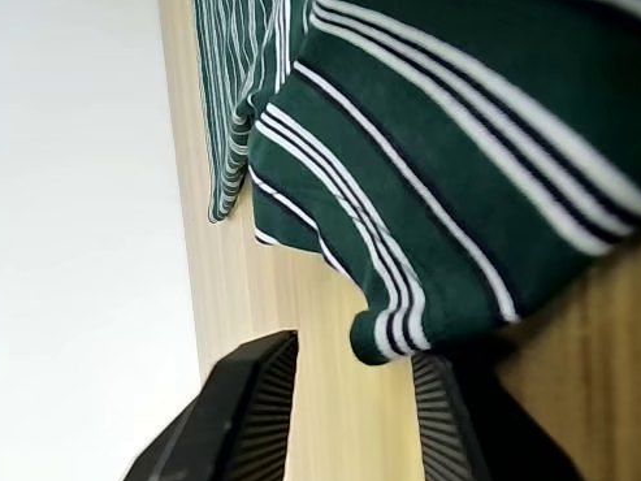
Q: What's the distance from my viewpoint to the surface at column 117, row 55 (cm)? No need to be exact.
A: I'd say 66 centimeters.
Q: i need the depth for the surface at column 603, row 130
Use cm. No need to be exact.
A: It's roughly 6 centimeters from the lens.
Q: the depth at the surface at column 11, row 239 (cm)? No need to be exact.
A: Looks like 57 centimeters.
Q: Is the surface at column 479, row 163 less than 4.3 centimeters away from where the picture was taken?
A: nope
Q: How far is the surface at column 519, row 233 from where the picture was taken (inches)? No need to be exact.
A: 3 inches, roughly.
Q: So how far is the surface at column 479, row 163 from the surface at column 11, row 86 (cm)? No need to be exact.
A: Somewhere around 71 centimeters.
